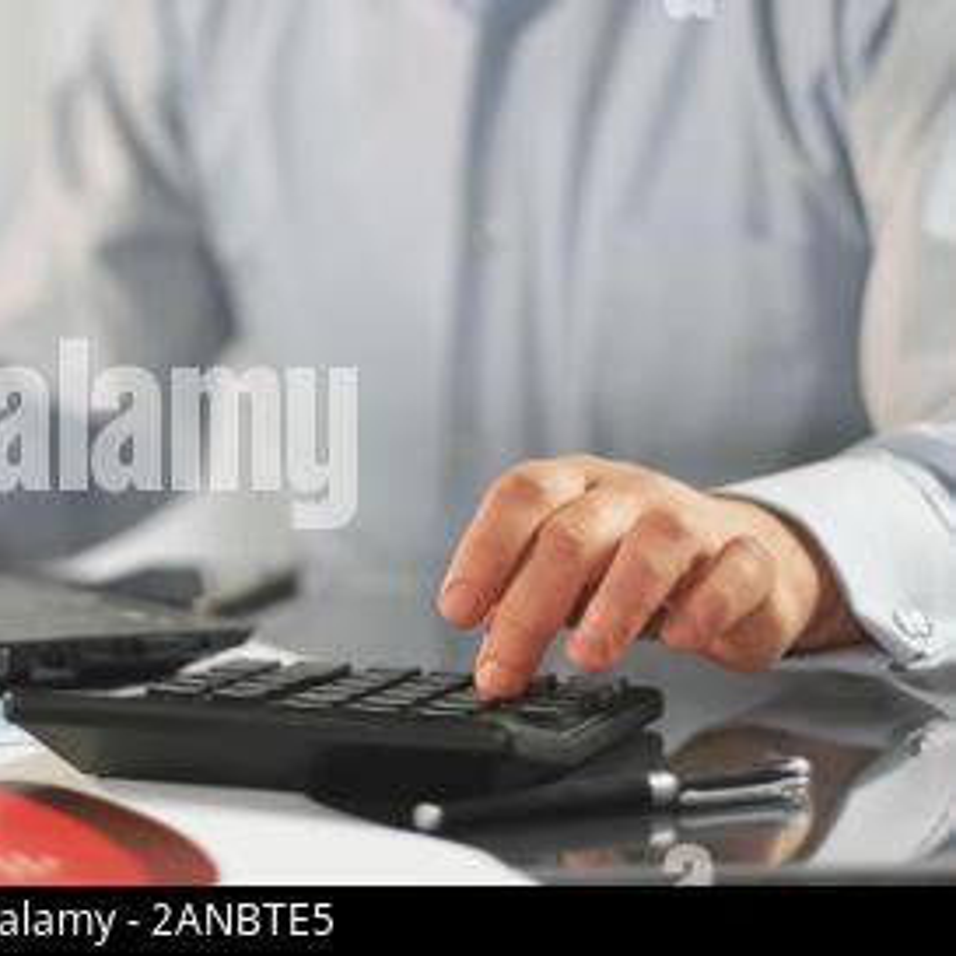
What is the longest measurement of the black calculator at (x=341, y=730)? Use mm. Just the number.
=> 171
Not the length, the width: how wide is the black pen at (x=597, y=796)? Use mm. Just the number.
=> 9
I want to know how far the black pen at (x=597, y=796) is from the camera. Use mm. Just the number.
=> 833
